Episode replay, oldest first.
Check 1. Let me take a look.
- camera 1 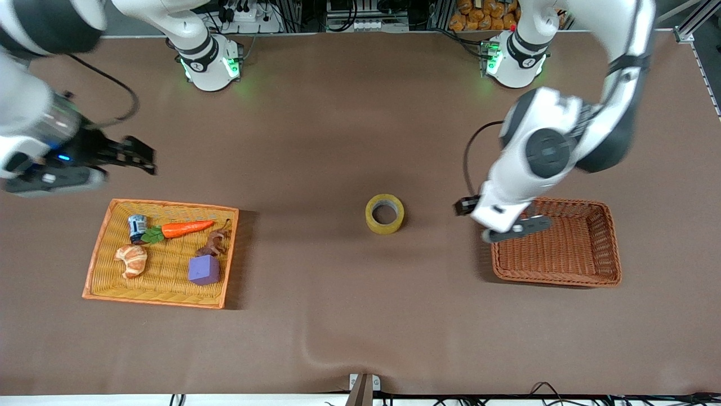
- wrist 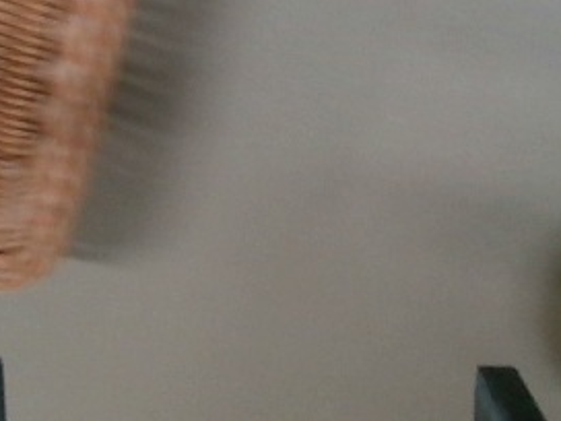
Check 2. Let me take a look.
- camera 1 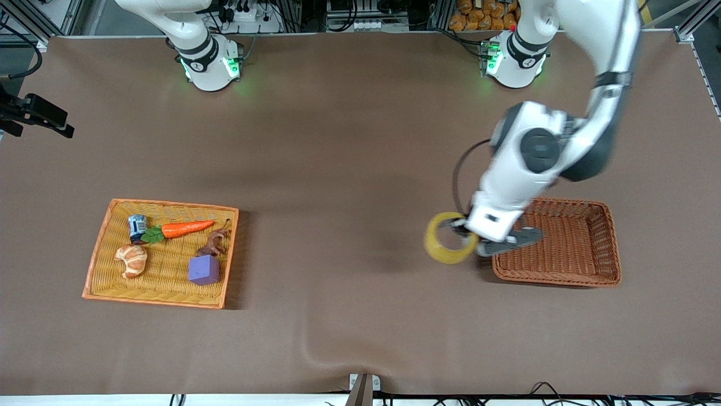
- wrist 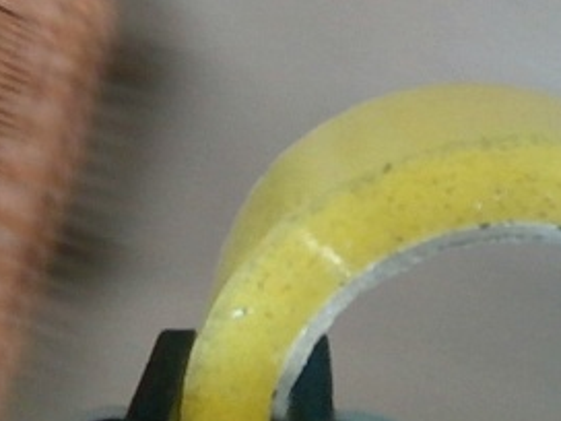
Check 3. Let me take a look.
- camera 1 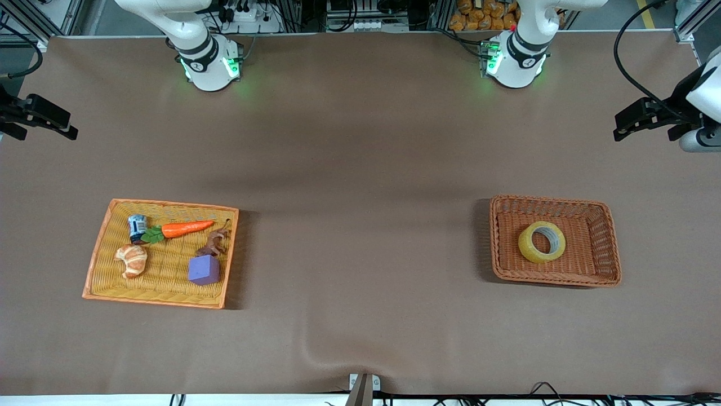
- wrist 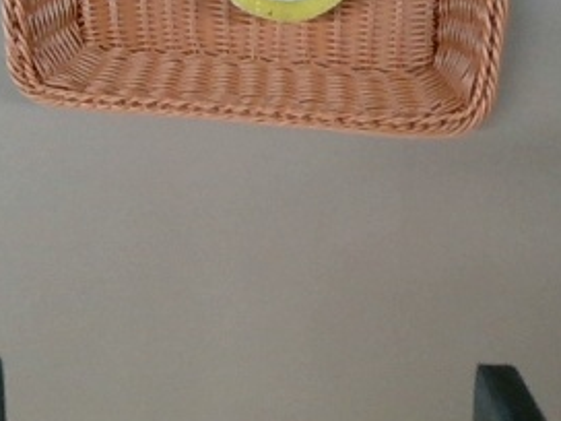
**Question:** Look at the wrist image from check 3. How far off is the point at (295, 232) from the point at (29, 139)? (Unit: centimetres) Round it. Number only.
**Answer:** 23

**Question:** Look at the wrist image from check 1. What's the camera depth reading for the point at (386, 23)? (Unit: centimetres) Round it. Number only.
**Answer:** 35

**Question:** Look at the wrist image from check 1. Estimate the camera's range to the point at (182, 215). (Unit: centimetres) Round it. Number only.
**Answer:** 39

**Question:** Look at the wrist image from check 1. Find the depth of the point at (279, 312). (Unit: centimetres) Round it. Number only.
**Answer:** 41

